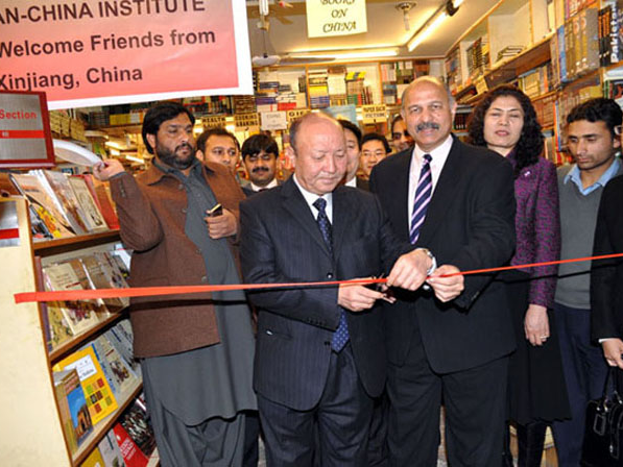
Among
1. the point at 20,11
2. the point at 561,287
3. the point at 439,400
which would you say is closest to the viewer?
the point at 20,11

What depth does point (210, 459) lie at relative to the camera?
2.38 meters

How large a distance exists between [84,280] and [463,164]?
193cm

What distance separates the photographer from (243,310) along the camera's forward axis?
7.77 ft

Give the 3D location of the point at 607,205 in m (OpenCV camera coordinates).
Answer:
(1.40, -0.13, 2.24)

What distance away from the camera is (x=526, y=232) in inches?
90.1

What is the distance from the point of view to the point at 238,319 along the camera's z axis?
7.71ft

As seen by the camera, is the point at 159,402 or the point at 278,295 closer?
the point at 278,295

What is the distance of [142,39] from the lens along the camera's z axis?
1.76 meters

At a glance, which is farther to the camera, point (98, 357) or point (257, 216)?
point (98, 357)

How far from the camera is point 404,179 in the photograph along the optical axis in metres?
2.14

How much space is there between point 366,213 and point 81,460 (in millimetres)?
1567

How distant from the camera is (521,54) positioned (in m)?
4.87

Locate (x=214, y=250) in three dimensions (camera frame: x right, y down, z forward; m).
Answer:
(-0.48, 0.08, 2.30)

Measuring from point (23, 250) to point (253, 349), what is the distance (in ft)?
3.91

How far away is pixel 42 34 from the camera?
174 cm

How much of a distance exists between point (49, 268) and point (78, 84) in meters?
0.88

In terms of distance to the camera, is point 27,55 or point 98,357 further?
point 98,357

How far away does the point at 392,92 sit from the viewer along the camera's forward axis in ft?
29.5

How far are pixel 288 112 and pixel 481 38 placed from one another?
3252mm

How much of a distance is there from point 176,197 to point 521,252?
1.69 metres

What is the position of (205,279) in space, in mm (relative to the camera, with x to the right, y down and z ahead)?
(-500, 218, 2191)

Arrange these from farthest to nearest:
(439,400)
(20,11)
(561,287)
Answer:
(561,287), (439,400), (20,11)
